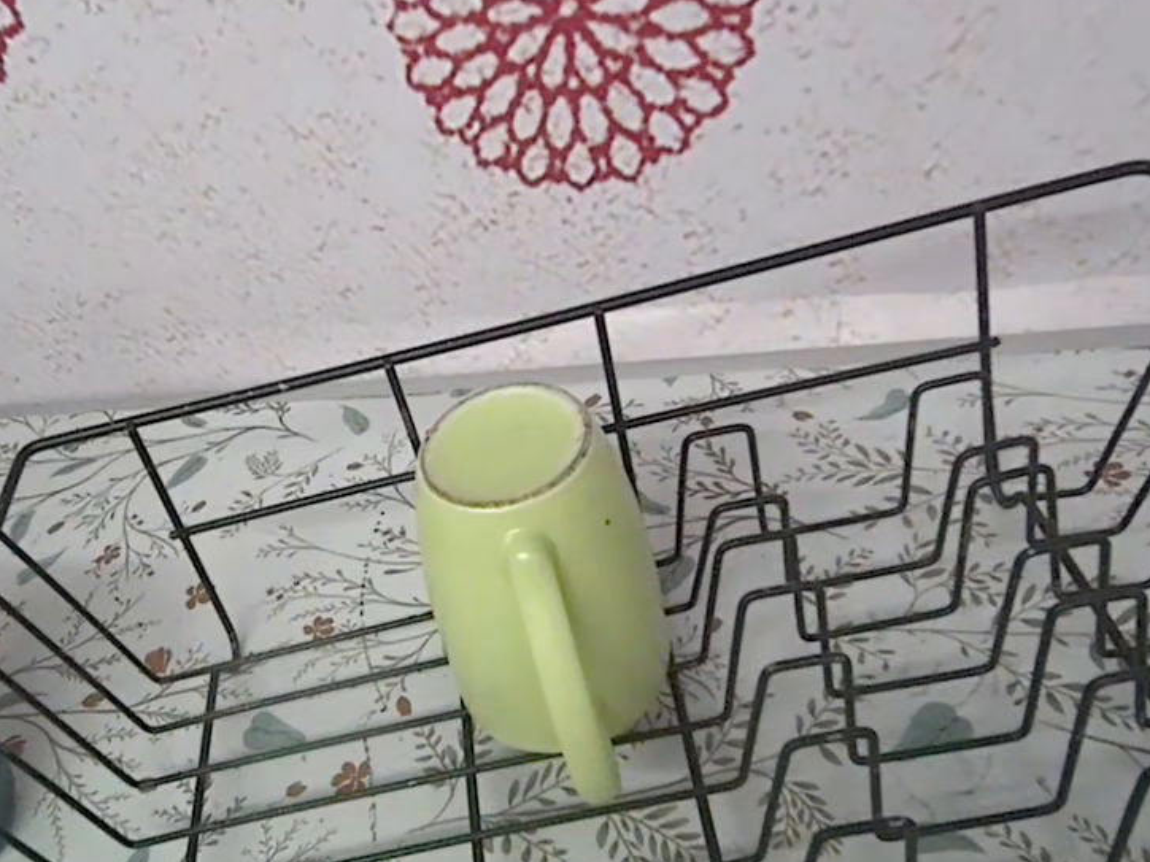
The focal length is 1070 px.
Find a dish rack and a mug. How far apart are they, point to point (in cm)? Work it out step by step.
Dish rack: at (1072, 780), depth: about 35.5 cm
Mug: at (521, 496), depth: about 32.2 cm
Gap across the image: about 20.7 cm
Depth gap = 35.5 - 32.2 = 3.3 cm
Straight-line distance = sqrt(gap across the image^2 + depth gap^2) = sqrt(20.7^2 + 3.3^2) = 21.0 cm
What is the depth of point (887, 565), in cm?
43.5
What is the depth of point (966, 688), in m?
0.390
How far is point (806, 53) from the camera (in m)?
0.479
